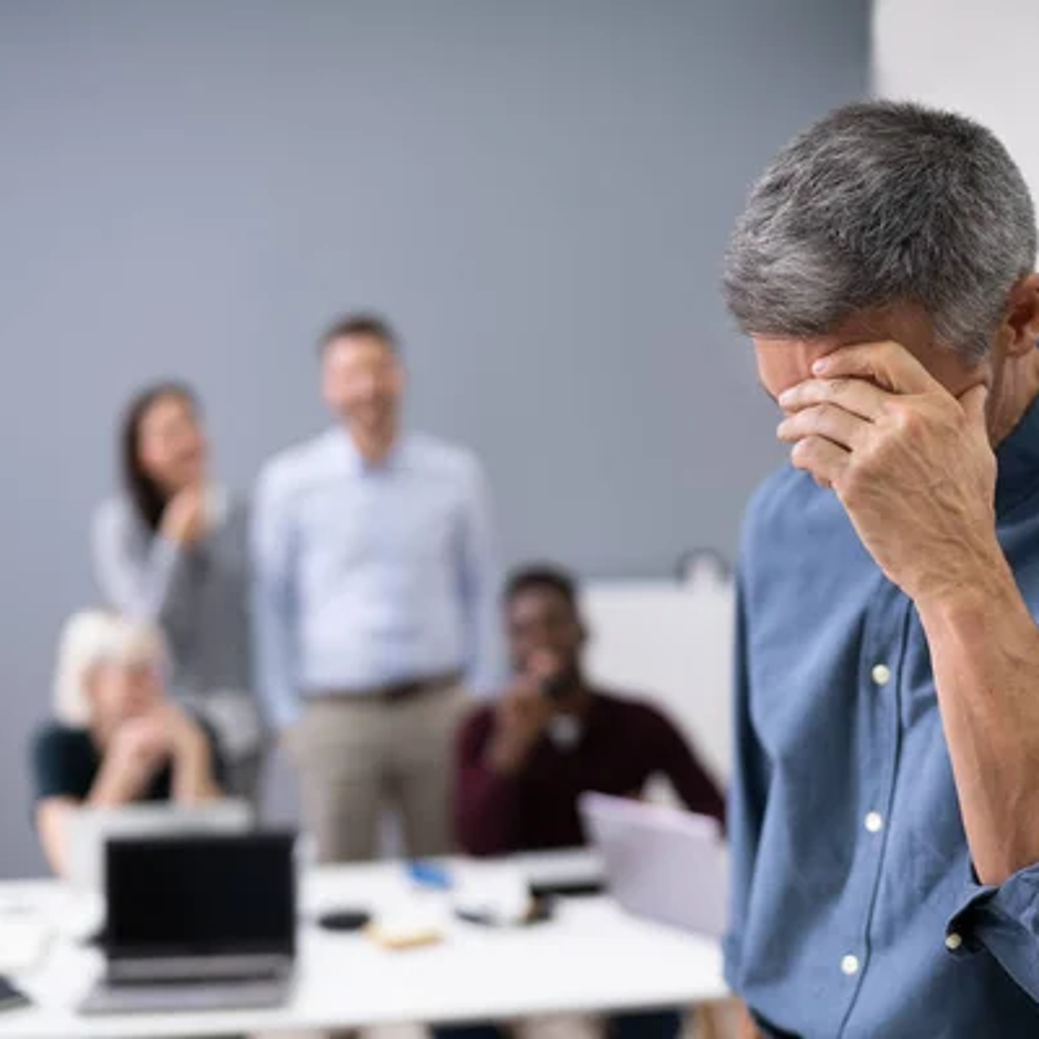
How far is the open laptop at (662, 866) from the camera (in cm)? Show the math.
Edges: (582, 796), (719, 938)
Actual size ≈ 32.8 cm
Size in pixels = sqrt((719 - 582)^2 + (938 - 796)^2) = 197 px
Focal length ≈ 1460 px
Depth = focal length * actual size / size in pixels = 1460 * 32.8 / 197 = 243.1 cm
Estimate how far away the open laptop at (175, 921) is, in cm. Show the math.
Edges: (97, 937), (297, 936)
Actual size ≈ 30.7 cm
Size in pixels = sqrt((297 - 97)^2 + (937 - 936)^2) = 200 px
Depth = focal length * actual size / size in pixels = 1460 * 30.7 / 200 = 224.1 cm
